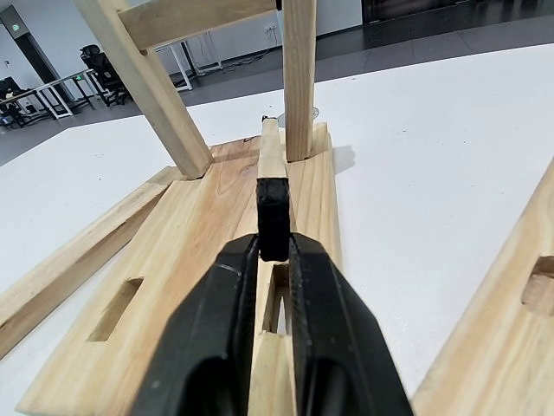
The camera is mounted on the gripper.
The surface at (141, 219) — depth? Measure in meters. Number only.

0.231

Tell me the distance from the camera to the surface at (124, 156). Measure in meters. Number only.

0.402

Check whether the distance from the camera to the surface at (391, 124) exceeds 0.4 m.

no

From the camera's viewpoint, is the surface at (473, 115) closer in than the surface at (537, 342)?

no

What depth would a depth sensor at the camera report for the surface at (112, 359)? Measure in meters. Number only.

0.118

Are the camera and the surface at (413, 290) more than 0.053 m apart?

yes

